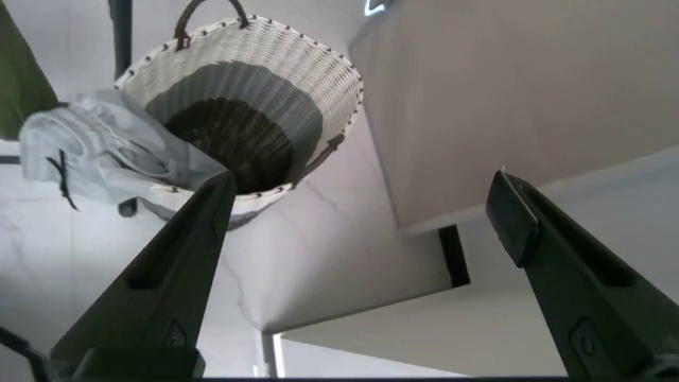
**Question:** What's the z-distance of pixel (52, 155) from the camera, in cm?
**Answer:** Somewhere near 46.6 cm.

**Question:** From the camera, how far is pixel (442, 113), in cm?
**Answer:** Roughly 109.6 cm.

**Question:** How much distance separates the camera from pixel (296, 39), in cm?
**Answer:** About 70.6 cm.

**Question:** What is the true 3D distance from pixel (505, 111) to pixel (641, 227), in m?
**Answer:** Best guess: 0.424 m.

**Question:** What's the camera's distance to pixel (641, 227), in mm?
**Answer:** 800 mm.

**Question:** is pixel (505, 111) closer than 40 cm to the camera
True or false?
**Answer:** false

